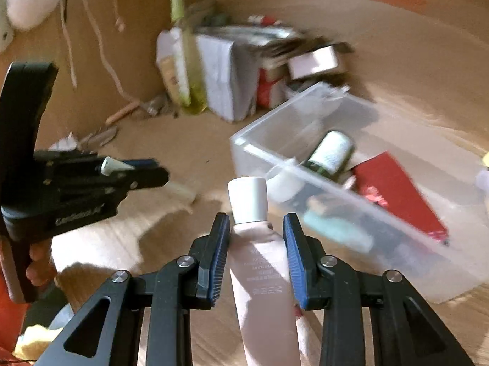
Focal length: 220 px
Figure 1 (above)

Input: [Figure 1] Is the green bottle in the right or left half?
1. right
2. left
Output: 1
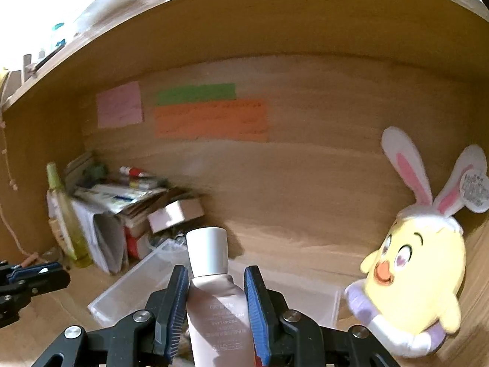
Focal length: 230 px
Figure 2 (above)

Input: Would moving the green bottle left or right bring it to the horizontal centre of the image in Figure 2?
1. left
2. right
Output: 2
